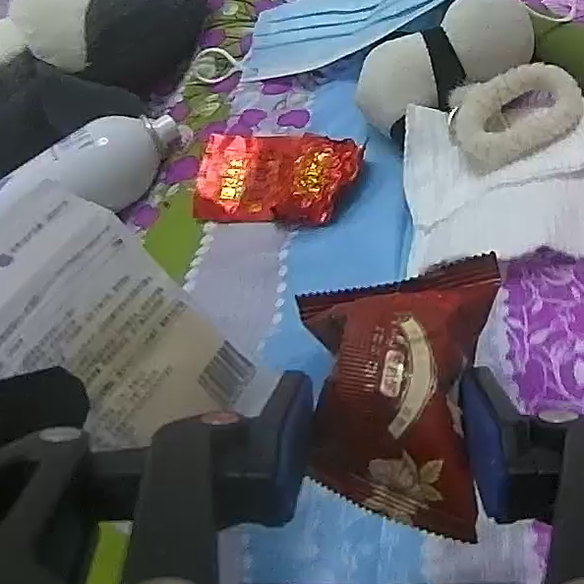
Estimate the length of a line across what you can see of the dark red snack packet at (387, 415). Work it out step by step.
Real size ≈ 5.3 cm
Endpoints: (378, 515), (399, 283)
Size in the image = sqrt((399 - 378)^2 + (515 - 283)^2) = 233 px
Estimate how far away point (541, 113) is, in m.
0.381
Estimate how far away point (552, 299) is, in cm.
31.1
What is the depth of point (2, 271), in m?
0.190
